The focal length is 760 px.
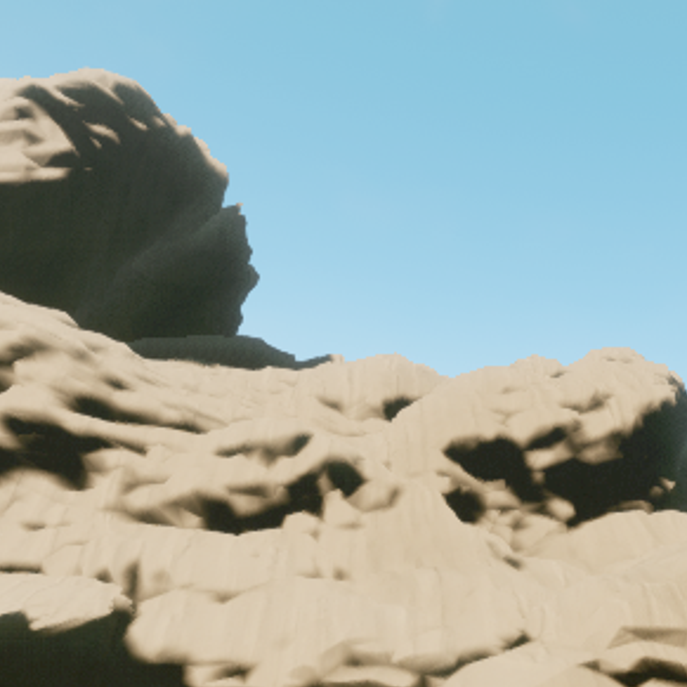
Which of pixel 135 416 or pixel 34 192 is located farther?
pixel 34 192

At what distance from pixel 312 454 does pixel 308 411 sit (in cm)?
1210

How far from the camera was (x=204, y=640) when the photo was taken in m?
23.1

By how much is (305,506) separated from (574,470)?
1264 centimetres

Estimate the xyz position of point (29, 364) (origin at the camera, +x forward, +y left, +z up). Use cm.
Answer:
(3514, 1309, -102)

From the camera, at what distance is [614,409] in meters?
36.1

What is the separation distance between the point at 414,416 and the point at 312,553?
32.5ft

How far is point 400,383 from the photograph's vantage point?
46.4m

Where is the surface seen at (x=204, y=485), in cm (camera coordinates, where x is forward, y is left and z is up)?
(3110, 524, -569)

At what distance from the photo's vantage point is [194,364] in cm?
4957

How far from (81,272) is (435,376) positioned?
27918mm

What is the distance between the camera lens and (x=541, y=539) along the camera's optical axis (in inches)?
1230

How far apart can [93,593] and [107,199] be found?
42290 mm

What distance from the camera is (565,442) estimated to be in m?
34.3

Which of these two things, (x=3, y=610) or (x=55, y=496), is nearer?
(x=3, y=610)

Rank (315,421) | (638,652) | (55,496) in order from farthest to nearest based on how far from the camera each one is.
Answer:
(315,421) > (55,496) > (638,652)

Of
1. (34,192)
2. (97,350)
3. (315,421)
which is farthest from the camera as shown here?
(34,192)

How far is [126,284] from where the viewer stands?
224ft

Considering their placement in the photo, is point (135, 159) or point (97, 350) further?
point (135, 159)

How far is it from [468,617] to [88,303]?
48973mm

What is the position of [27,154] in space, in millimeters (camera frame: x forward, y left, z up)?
(55464, 20646, 12569)

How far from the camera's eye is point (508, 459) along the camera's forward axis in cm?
3414

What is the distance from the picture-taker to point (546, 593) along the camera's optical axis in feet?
76.6
